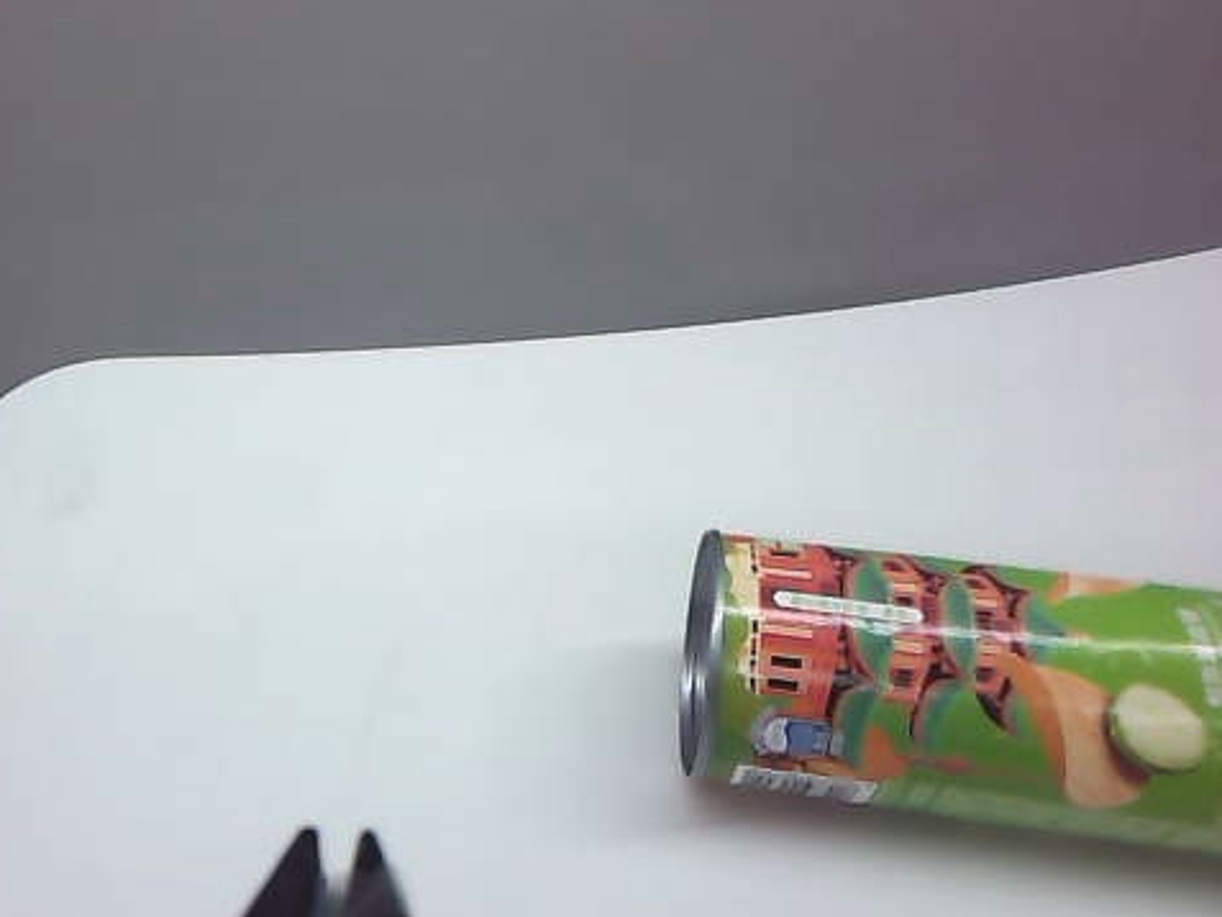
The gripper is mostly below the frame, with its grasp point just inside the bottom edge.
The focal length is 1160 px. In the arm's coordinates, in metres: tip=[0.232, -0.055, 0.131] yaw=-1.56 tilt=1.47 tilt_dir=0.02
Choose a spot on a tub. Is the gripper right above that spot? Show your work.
Tub: pixel (974, 690)
Spot straight below the gripper: below the image
Gap right in the image ≈ 0.127 m
Gap up in the image ≈ 0.133 m
Image right, in the arm's axes = (cos(yaw), sin(yaw)) = (cos(-1.56), sin(-1.56)) = (0.011, -1.000)
Image up, in the arm's axes = (-sin(yaw), cos(yaw)) = (1.000, 0.011)
Move = gap right · image right + gap up · image up = 0.127 · (0.011, -1.000) + 0.133 · (1.000, 0.011) = (0.134, -0.126) m
Target = tip + move = (0.232, -0.055) + (0.134, -0.126) = (0.366, -0.181) m
Distance to move = √(0.134² + (-0.126)²) = 0.184 m
Lined up (within 0.02 m)? 0.184 ≥ 0.02, so no
